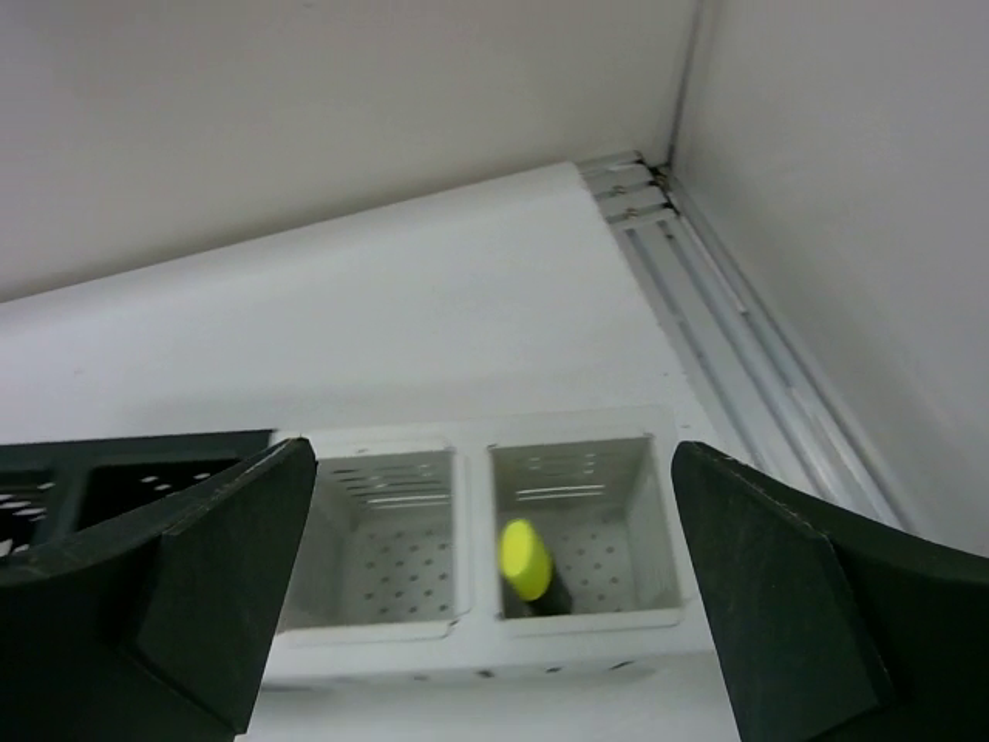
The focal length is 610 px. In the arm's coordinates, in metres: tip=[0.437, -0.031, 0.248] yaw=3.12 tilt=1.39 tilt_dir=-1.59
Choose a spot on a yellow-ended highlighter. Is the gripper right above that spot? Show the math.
Yellow-ended highlighter: at (530, 572)
Where the gripper would land: (504, 565)
Error right in the picture ≈ 0.010 m
Error up in the picture ≈ -0.004 m
Picture right, in the arm's axes = (cos(yaw), sin(yaw)) = (cos(3.12), sin(3.12)) = (-1.000, 0.022)
Picture up, in the arm's axes = (-sin(yaw), cos(yaw)) = (-0.022, -1.000)
Move = error right * picture right + error up * picture up = 0.010 * (-1.000, 0.022) + (-0.004) * (-0.022, -1.000) = (-0.010, 0.004) m
Target = tip + move = (0.437, -0.031) + (-0.010, 0.004) = (0.427, -0.027) m
Length of the move = sqrt((-0.010)^2 + 0.004^2) = 0.011 m
Lined up (within 0.02 m)? 0.011 < 0.02, so yes
